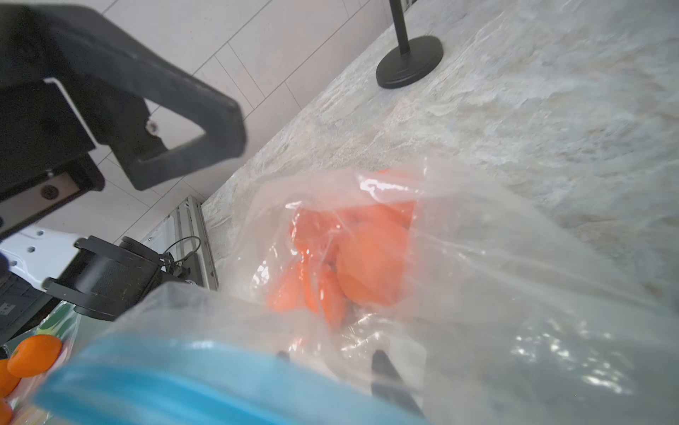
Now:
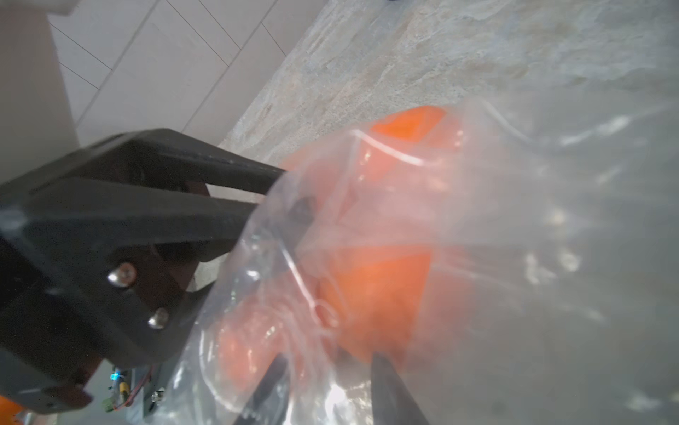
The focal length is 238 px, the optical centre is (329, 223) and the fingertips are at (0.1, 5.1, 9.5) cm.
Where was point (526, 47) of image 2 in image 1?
[460, 138]
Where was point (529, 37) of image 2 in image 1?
[462, 132]
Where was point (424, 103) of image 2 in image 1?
[401, 161]
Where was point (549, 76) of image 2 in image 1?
[470, 157]
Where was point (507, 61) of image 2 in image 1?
[449, 144]
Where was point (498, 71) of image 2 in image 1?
[444, 149]
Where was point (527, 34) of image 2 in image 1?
[461, 131]
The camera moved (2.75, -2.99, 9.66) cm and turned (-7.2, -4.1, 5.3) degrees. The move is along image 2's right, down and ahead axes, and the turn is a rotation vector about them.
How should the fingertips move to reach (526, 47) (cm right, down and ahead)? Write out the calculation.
Match in image 1: (460, 138)
Lens distortion: small
With the camera's turn undone = (460, 138) rotated by (7.2, 4.1, -5.3) degrees = (481, 84)
Parallax in x = 481 - 526 = -45 px
Pixels from centre = 481 - 329 = 152 px
Depth = (focal length * move right - pixels from centre * move ahead) / parallax = (238 * 2.75 - 152 * 9.66) / (-45) = (654.5 - 1468.32) / (-45) = -813.82 / (-45) = 18.1 cm
Right of the camera: about 14.9 cm
Down from the camera: about -12.5 cm
From the fingertips = (right, down, depth) - fingertips = (14.9, -12.5, 18.1) - (0.1, 5.1, 9.5) = (14.8, -17.6, 8.6) cm
If I closed now, would that point be between the fingertips? no
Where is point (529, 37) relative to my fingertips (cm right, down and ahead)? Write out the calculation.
Match in image 1: (462, 132)
Lens distortion: small
With the camera's turn undone = (462, 132) rotated by (7.2, 4.1, -5.3) degrees = (483, 76)
Parallax in x = 483 - 529 = -46 px
Pixels from centre = 483 - 329 = 154 px
Depth = (focal length * move right - pixels from centre * move ahead) / parallax = (238 * 2.75 - 154 * 9.66) / (-46) = (654.5 - 1487.64) / (-46) = -833.14 / (-46) = 18.1 cm
Right of the camera: about 15.2 cm
Down from the camera: about -13.2 cm
From the fingertips = (right, down, depth) - fingertips = (15.2, -13.2, 18.1) - (0.1, 5.1, 9.5) = (15.1, -18.3, 8.6) cm
If I closed now, would that point be between the fingertips? no
